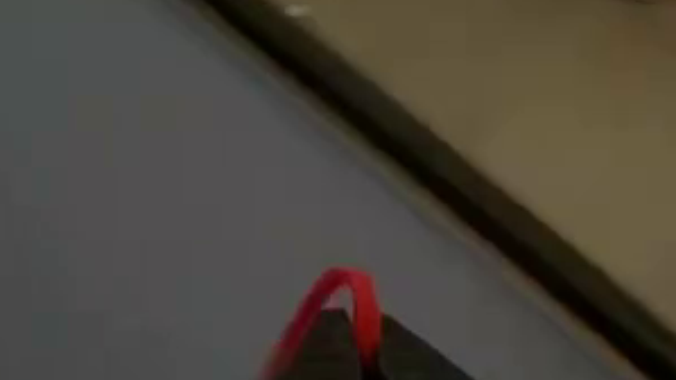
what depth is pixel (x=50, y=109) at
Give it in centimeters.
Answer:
29.4 centimeters
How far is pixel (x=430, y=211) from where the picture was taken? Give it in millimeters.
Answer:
354 millimeters
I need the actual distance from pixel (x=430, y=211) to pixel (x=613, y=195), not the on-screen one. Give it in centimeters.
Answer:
165.1 centimeters
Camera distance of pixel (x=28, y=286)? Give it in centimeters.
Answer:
25.0 centimeters
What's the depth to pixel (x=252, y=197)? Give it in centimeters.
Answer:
31.3 centimeters
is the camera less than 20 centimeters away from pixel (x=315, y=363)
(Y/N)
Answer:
Y
